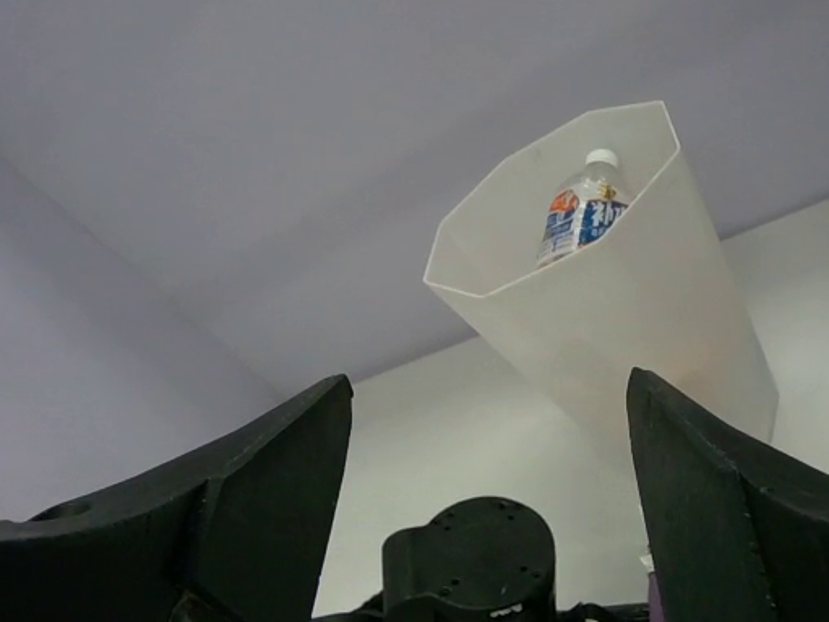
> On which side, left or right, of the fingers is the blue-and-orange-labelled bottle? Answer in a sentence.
Aligning the TCP with the blue-and-orange-labelled bottle requires a shift to the right.
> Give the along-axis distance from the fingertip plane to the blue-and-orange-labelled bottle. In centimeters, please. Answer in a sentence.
In the pointing direction, the distance still to close between the jaws and the blue-and-orange-labelled bottle is 28.9cm.
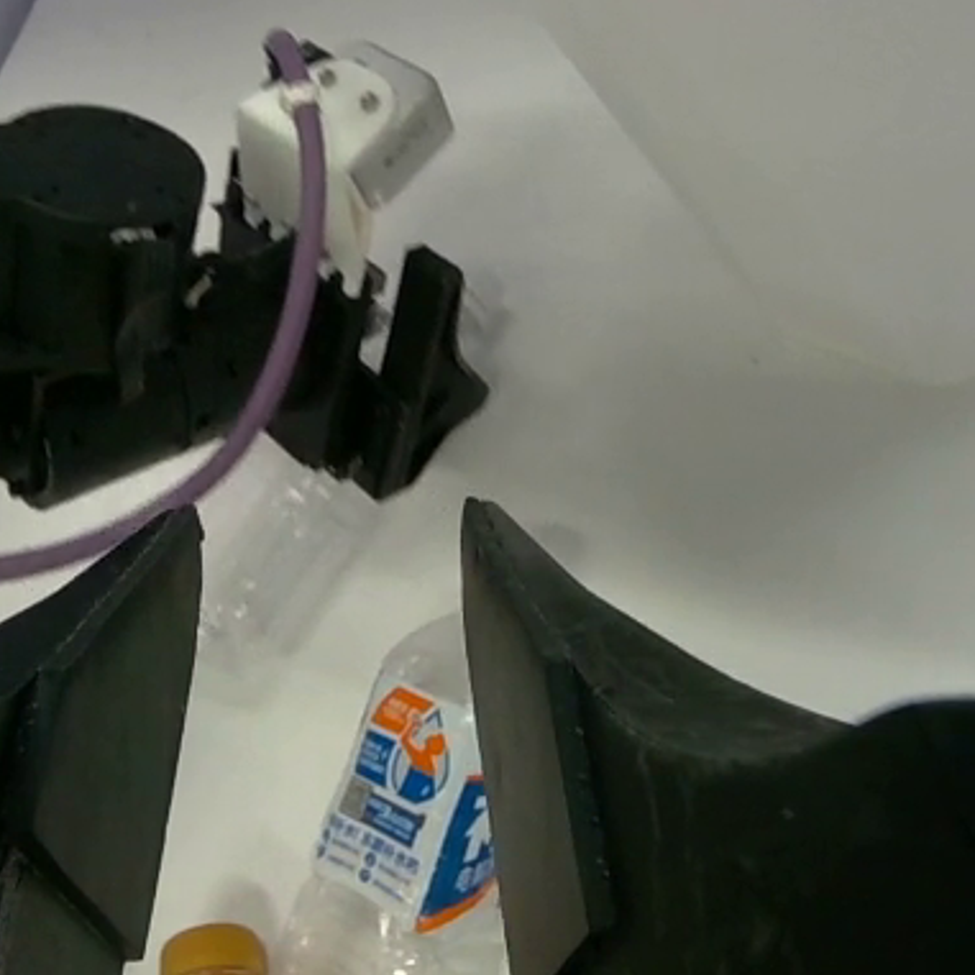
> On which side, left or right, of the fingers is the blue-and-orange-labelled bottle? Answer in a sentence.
Aligning the TCP with the blue-and-orange-labelled bottle requires a shift to the right.
